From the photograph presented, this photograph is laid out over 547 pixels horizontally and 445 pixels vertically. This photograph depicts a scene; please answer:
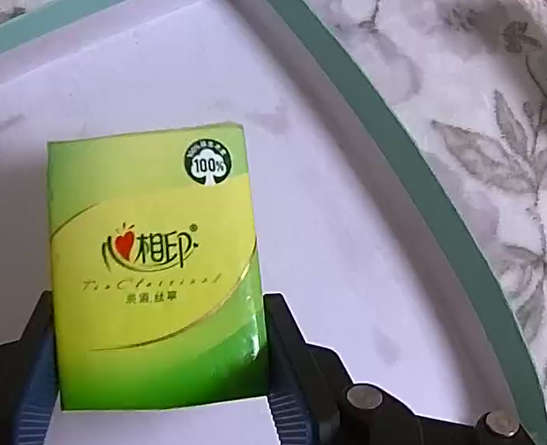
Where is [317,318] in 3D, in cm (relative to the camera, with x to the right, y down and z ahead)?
(1.6, 3.3, 16.8)

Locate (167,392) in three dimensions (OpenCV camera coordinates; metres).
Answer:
(-0.021, 0.037, 0.097)

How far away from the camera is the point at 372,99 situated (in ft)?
0.558

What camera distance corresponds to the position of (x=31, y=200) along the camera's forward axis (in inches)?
6.32

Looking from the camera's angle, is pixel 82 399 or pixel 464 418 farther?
pixel 464 418

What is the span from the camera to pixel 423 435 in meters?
0.081

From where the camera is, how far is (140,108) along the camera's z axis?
18.0 centimetres

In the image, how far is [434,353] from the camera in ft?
0.566

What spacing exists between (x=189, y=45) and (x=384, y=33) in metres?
0.095

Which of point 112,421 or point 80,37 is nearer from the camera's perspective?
point 112,421

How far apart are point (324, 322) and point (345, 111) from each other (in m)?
0.079

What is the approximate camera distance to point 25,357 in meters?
0.082

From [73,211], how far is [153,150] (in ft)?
0.075

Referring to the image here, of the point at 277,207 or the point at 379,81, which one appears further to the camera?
the point at 379,81

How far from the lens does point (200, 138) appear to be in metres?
0.107

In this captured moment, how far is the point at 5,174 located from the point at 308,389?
0.140 meters

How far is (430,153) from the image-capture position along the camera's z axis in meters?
0.200

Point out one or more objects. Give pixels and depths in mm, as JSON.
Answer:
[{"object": "green tissue pack", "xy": [156, 268], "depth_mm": 101}]
